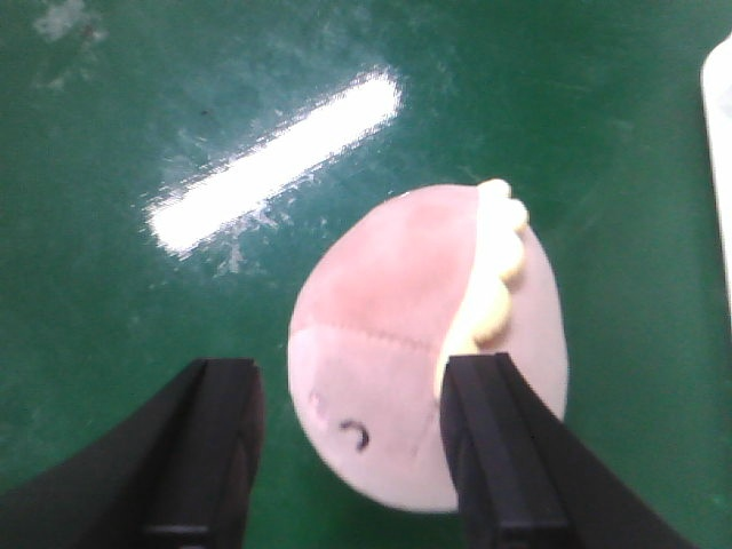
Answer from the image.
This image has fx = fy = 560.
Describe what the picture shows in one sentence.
Two dark gripper fingers reach toward a soft-looking pink, rounded object with a pale yellow bumpy strip, lying on a shiny dark green surface.
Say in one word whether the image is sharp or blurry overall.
Blurry
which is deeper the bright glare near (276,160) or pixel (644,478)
The bright glare near (276,160)
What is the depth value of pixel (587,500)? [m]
About 0.073 m
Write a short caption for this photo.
Pink rounded item on green surface
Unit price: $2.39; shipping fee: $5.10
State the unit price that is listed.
The unit price is $2.39.
